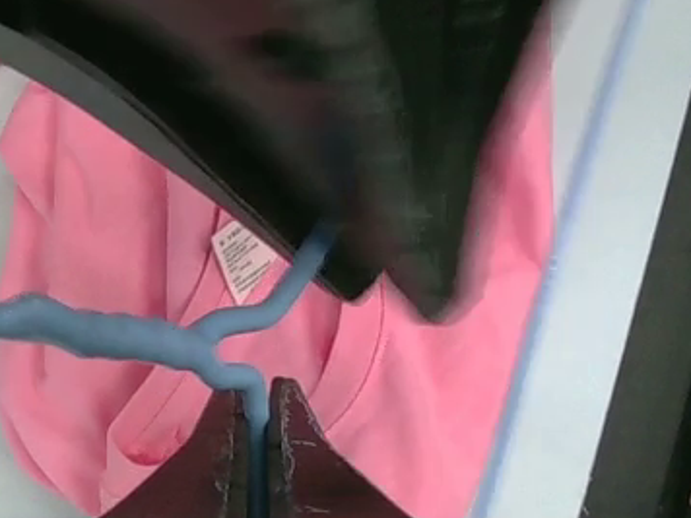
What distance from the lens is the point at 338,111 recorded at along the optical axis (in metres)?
0.090

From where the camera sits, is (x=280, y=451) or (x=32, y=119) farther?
(x=32, y=119)

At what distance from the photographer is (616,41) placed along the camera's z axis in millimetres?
371

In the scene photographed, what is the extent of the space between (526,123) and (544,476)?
156 mm

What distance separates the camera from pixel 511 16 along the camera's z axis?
0.109 metres

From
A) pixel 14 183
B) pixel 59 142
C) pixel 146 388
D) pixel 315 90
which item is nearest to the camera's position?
pixel 315 90

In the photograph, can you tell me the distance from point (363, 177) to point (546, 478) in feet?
0.898

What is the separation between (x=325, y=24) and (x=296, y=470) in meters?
0.053

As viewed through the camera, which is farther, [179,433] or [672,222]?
[672,222]

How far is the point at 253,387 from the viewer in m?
0.130

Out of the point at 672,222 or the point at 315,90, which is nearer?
the point at 315,90

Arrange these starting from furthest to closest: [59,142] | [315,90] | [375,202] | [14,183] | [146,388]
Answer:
[14,183]
[59,142]
[146,388]
[375,202]
[315,90]

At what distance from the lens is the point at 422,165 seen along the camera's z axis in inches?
4.27

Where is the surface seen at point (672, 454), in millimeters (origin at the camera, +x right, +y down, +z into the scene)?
(142, 86, 340)

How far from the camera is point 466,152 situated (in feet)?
0.403

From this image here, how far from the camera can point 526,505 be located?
13.35 inches

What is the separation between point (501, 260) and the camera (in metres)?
0.346

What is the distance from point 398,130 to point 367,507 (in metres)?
0.046

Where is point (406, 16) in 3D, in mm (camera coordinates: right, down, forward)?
(7, -28, 91)

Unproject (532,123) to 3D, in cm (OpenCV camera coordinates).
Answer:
(8.1, -5.9, 34.7)

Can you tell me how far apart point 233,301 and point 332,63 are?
0.276 meters

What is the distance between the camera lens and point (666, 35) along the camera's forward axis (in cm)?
37.0
